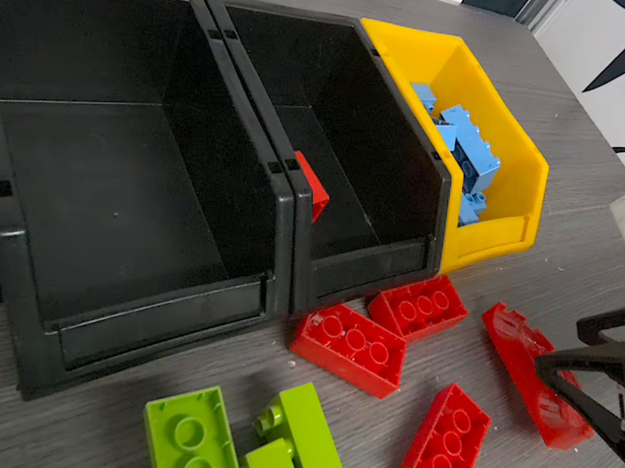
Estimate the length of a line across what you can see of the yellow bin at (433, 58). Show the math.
Actual size ~ 19.0 cm
Opposite edges: (436, 34), (506, 254)
Size in the image = sqrt((506 - 436)**2 + (254 - 34)**2) = 231 px
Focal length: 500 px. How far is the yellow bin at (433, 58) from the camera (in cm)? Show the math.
Depth = focal length * actual size / size in the image = 500 * 19.0 / 231 = 41.1 cm
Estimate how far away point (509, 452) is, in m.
0.333
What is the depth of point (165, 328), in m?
0.215
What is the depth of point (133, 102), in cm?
32.8
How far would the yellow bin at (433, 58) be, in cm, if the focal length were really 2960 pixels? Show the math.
Depth = focal length * actual size / size in the image = 2960 * 19.0 / 231 = 243.5 cm
